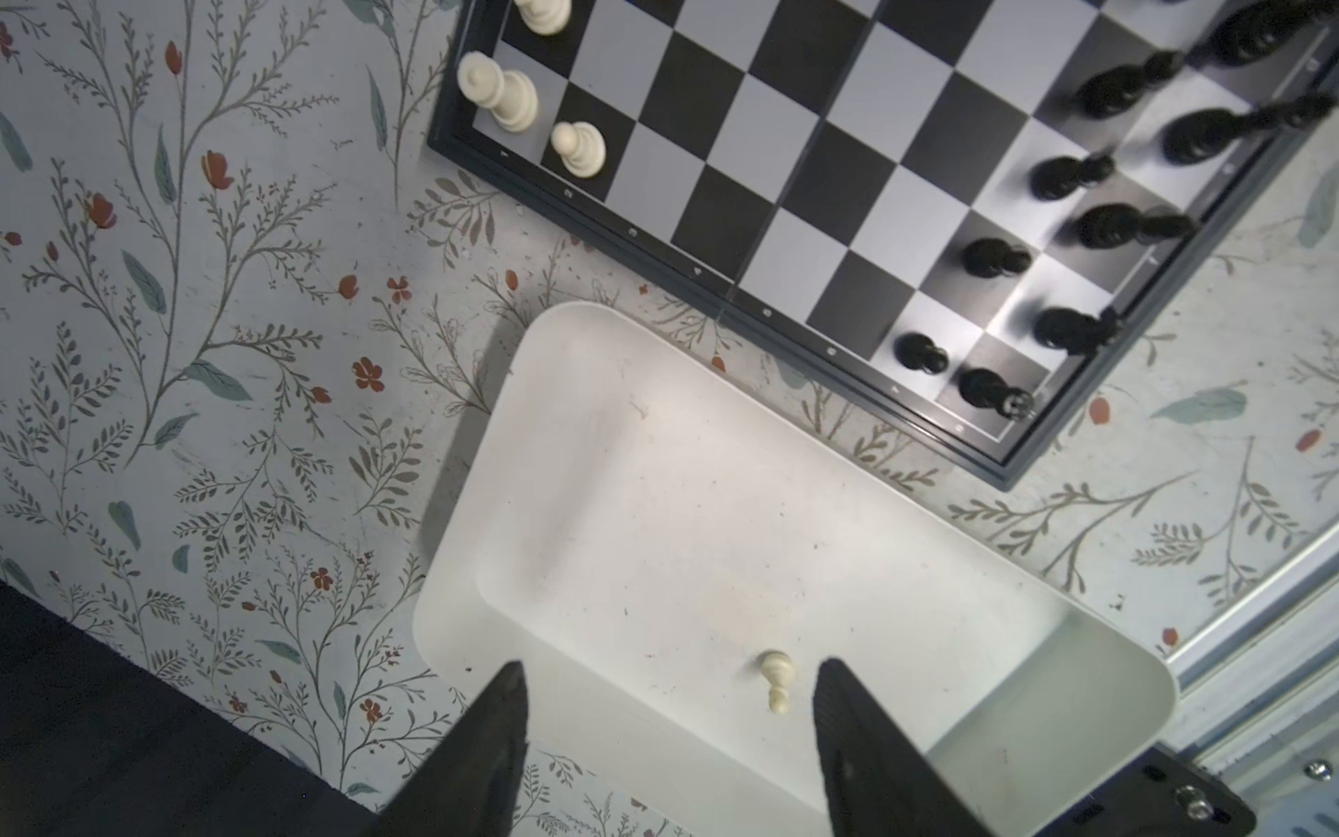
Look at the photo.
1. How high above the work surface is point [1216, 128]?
2.6 centimeters
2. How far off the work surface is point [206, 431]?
0.0 centimeters
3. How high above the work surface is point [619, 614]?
0.0 centimeters
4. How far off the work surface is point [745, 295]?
2.1 centimeters
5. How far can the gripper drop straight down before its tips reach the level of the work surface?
12.7 centimeters
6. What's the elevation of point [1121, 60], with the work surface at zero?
2.1 centimeters
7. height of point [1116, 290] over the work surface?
2.0 centimeters
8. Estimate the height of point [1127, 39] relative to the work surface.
2.1 centimeters
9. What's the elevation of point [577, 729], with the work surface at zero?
3.0 centimeters
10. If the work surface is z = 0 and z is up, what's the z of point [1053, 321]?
2.4 centimeters
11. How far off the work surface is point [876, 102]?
2.1 centimeters
